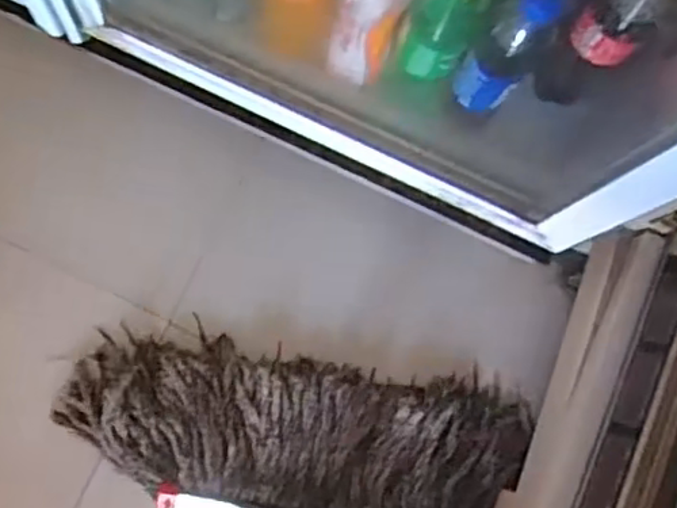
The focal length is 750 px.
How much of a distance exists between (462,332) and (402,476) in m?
0.196

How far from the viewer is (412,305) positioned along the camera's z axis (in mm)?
974

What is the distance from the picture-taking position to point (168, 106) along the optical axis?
3.372ft

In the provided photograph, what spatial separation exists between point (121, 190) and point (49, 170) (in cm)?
10.7

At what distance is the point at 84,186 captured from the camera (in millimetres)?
1027

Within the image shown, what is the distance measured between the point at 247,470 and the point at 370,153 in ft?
1.276

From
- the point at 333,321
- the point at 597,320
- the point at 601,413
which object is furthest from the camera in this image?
the point at 333,321

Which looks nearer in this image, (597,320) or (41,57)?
(597,320)

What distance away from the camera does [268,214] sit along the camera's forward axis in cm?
103.1

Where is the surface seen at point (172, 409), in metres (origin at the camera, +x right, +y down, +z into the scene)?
(-0.197, 0.183, 0.871)

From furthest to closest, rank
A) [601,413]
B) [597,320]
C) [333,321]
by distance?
[333,321] > [597,320] > [601,413]

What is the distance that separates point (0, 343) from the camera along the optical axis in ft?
3.307

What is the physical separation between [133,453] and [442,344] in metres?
0.398

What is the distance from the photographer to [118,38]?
0.830 metres

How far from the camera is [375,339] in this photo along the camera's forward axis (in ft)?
3.163

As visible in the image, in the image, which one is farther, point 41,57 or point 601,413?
point 41,57

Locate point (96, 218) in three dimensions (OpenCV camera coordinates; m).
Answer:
(-0.338, -0.049, 1.024)

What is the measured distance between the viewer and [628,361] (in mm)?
774

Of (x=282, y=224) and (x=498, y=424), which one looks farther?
(x=282, y=224)

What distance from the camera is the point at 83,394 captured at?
0.871 metres

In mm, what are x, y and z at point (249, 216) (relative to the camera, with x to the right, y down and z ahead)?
(-124, -52, 1029)

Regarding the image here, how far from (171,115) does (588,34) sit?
1.798 feet
